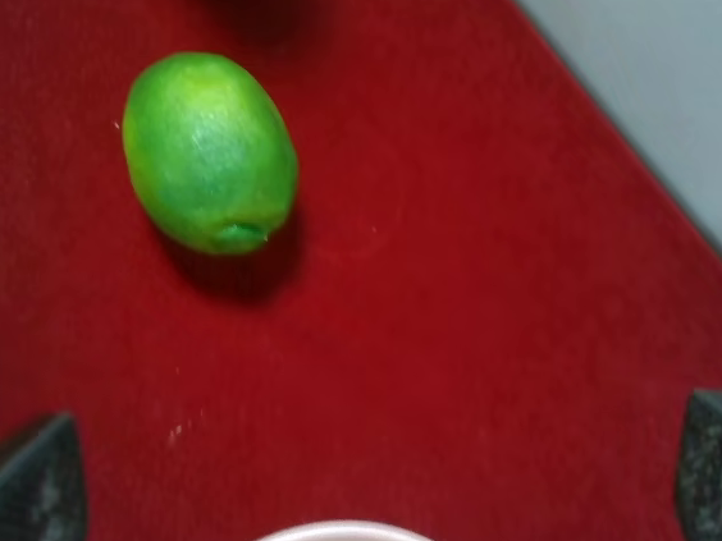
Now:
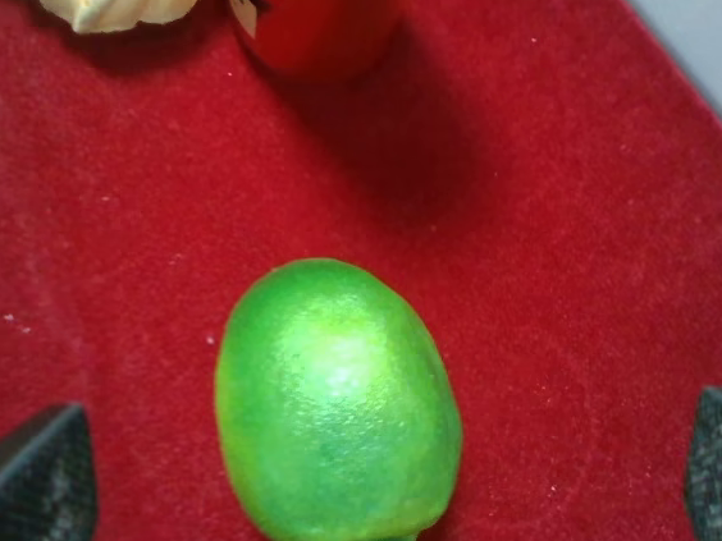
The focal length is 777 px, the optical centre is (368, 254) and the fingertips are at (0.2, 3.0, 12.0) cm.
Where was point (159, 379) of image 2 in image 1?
[80, 152]
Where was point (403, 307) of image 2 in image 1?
[253, 79]
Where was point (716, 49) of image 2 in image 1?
out of view
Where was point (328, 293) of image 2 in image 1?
[198, 64]
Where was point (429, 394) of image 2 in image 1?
[270, 129]
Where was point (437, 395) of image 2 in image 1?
[276, 131]
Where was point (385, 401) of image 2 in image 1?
[239, 126]
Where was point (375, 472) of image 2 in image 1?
[235, 171]
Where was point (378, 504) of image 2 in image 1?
[238, 192]
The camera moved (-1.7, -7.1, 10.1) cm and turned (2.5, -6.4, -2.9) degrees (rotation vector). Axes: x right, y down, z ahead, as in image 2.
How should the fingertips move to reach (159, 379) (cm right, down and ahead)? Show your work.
Same point in image 1: (80, 152)
Lens distortion: small
With the camera's turn undone = (80, 152) rotated by (-2.5, 6.4, 2.9) degrees = (181, 177)
Shift in y = 177 - 379 = -202 px
Pixels from centre = 177 - 254 = -77 px
Depth = (focal length * move down - pixels from centre * move ahead) / shift = (777 * (-7.1) - (-77) * 10.1) / (-202) = (-5516.7 - (-777.7)) / (-202) = -4739 / (-202) = 23.5 cm
Right of the camera = (x - centre x) * depth / focal length = (159 - 368) * 23.5 / 777 = -6.3 cm
Down from the camera = (y - centre y) * depth / focal length = (379 - 254) * 23.5 / 777 = 3.8 cm
Offset = (right, down, depth) - fingertips = (-6.3, 3.8, 23.5) - (0.2, 3.0, 12.0) = (-6.5, 0.8, 11.5) cm
Between the fingers? no
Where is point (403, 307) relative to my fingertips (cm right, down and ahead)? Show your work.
Same point in image 1: (253, 79)
Lens distortion: small
With the camera's turn undone = (253, 79) rotated by (-2.5, 6.4, 2.9) degrees = (349, 113)
Shift in y = 113 - 307 = -194 px
Pixels from centre = 113 - 254 = -141 px
Depth = (focal length * move down - pixels from centre * move ahead) / shift = (777 * (-7.1) - (-141) * 10.1) / (-194) = (-5516.7 - (-1424.1)) / (-194) = -4092.6 / (-194) = 21.1 cm
Right of the camera = (x - centre x) * depth / focal length = (403 - 368) * 21.1 / 777 = 1.0 cm
Down from the camera = (y - centre y) * depth / focal length = (307 - 254) * 21.1 / 777 = 1.4 cm
Offset = (right, down, depth) - fingertips = (1.0, 1.4, 21.1) - (0.2, 3.0, 12.0) = (0.8, -1.6, 9.1) cm
Between the fingers? no
